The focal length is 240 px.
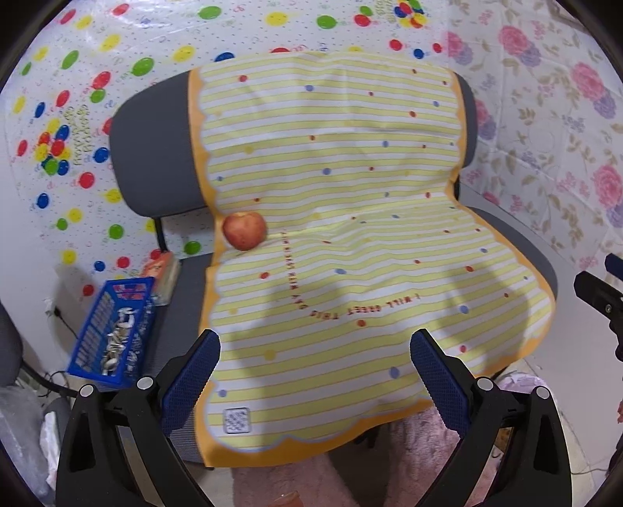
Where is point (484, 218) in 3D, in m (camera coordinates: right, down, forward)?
(0.400, -0.110, 0.451)

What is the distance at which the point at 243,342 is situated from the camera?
0.277 m

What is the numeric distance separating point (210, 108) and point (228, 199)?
0.576 feet

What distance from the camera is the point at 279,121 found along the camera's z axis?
1.148ft

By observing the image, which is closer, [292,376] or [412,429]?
[292,376]

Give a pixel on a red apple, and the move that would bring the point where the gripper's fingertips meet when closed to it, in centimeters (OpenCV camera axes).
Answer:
(244,230), offset (-11.7, -9.4, 26.5)

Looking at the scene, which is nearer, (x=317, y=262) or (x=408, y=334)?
(x=408, y=334)

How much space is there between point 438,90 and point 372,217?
13.65 inches

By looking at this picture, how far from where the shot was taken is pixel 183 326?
29.9cm

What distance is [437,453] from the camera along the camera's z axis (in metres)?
0.230

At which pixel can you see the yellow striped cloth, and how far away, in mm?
(351,242), 413 mm

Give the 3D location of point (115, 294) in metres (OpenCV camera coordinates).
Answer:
(-0.320, 0.046, 0.287)

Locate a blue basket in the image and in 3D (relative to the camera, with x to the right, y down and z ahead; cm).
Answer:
(113,332), at (-30.2, 10.0, 25.7)

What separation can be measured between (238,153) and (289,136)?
0.092 metres

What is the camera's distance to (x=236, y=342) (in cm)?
27.7

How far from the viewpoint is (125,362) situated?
0.620ft

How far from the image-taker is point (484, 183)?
624 mm

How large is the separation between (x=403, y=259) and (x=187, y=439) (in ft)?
1.267

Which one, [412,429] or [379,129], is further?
[379,129]

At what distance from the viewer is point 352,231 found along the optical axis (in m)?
0.443
